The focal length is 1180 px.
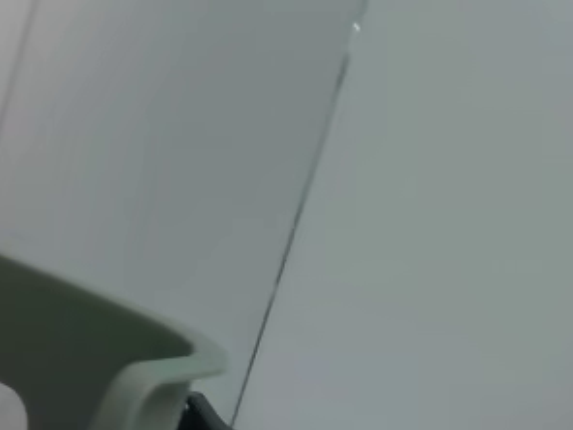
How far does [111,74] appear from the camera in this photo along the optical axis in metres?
0.667

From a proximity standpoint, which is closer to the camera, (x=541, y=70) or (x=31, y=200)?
(x=31, y=200)

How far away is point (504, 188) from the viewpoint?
89.0cm

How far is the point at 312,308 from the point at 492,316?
14.1 centimetres

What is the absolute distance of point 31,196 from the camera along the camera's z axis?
25.14 inches

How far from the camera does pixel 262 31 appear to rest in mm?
804

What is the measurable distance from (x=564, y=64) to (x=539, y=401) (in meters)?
0.251

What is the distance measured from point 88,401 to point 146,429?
77mm

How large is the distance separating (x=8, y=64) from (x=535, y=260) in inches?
17.73

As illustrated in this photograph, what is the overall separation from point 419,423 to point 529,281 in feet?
0.452

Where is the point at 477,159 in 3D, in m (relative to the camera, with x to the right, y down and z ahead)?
(0.145, -0.042, 0.896)

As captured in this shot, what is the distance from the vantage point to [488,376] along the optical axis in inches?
35.08

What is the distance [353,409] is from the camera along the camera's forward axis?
0.921 m

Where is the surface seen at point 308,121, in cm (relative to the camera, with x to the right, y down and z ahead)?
(1.7, -7.2, 90.6)

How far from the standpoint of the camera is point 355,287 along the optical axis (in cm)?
92.2

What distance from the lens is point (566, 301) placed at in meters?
0.876

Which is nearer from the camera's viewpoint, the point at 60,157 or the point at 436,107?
the point at 60,157

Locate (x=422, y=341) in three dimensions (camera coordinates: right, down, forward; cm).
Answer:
(10.5, 9.8, 90.6)

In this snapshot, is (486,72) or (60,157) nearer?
(60,157)

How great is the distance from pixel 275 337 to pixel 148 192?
244mm

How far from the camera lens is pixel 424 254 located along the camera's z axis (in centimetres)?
90.6
